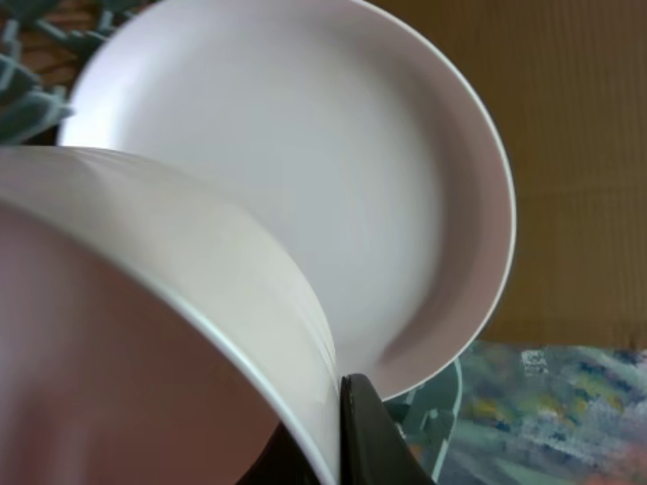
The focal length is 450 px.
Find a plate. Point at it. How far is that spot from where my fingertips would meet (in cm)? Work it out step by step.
Where the fingertips would meet: at (334, 398), depth ≈ 9.5 cm
Plate: at (266, 86), depth ≈ 17.2 cm
Ahead = object depth - fingertip depth = 17.2 - 9.5 = 7.7 cm
Right of the fingertips ≈ -2.6 cm
Down from the fingertips ≈ -9.1 cm
Total distance = √(ahead² + right² + down²) = √(7.7² + (-2.6)² + (-9.1)²) = 12.2 cm
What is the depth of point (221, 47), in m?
0.164
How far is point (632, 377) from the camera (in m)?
0.548
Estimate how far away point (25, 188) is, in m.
0.063
